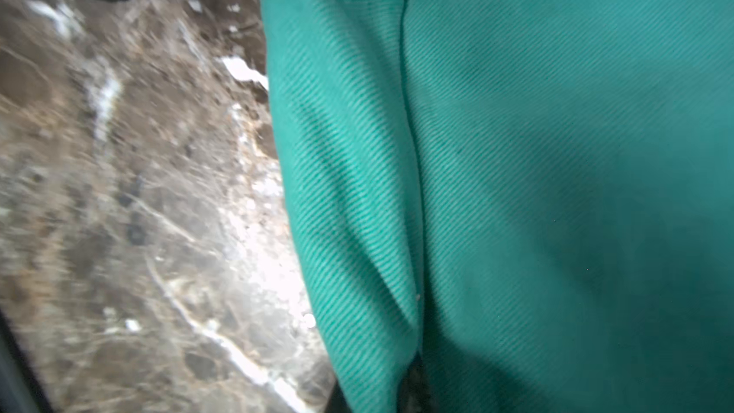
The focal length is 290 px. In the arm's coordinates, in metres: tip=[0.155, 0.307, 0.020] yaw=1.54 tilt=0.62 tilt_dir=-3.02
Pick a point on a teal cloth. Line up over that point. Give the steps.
Teal cloth: at (533, 101)
Spot straight below the gripper: (382, 336)
Offset right in the image ≈ 0.050 m
Offset up in the image ≈ 0.076 m
Image right, in the arm's axes = (cos(yaw), sin(yaw)) = (cos(1.54), sin(1.54)) = (0.031, 1.000)
Image up, in the arm's axes = (-sin(yaw), cos(yaw)) = (-1.000, 0.031)
Move = offset right · image right + offset up · image up = 0.050 · (0.031, 1.000) + 0.076 · (-1.000, 0.031) = (-0.074, 0.052) m
New position = tip + move = (0.155, 0.307) + (-0.074, 0.052) = (0.081, 0.359) m
Distance to move = √((-0.074)² + 0.052²) = 0.090 m
Lined up to begin with (within 0.02 m)? 0.090 ≥ 0.02, so no
